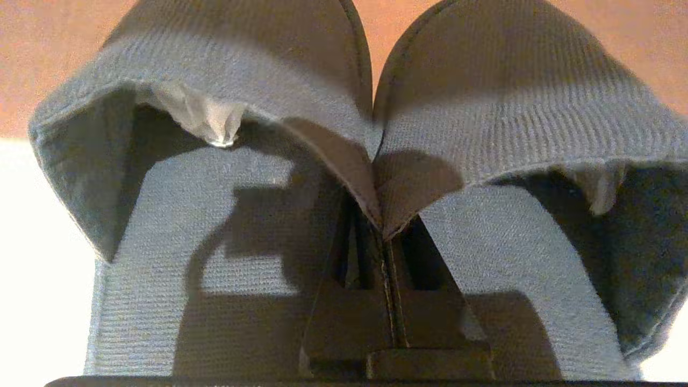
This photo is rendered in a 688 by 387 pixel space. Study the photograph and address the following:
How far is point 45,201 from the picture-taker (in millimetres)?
229

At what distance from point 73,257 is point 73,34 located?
171mm

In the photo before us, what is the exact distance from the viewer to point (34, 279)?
0.711 feet

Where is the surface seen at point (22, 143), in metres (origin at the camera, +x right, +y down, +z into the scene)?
(-0.223, -0.037, 0.237)

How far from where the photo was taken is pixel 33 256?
0.722ft

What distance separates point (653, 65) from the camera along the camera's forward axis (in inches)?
12.78

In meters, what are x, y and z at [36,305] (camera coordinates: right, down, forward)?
(-0.191, 0.068, 0.213)

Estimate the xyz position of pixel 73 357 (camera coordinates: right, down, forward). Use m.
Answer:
(-0.165, 0.099, 0.208)

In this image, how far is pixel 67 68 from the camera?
25.4cm

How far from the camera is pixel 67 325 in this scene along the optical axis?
8.37 inches

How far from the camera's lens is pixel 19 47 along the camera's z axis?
9.97 inches

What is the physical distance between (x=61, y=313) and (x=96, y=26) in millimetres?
212

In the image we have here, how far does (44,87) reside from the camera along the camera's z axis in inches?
9.76

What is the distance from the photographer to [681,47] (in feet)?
1.096
